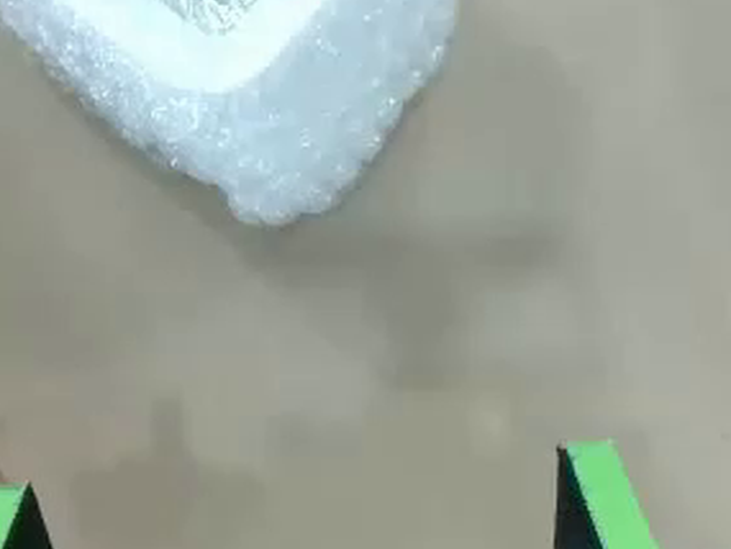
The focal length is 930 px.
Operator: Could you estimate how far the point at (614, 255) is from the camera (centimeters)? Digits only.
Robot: 24.4
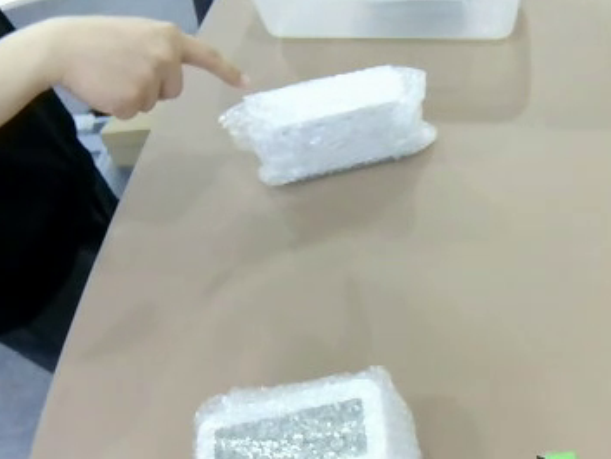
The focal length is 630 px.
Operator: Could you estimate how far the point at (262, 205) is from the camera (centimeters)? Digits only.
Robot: 59.9
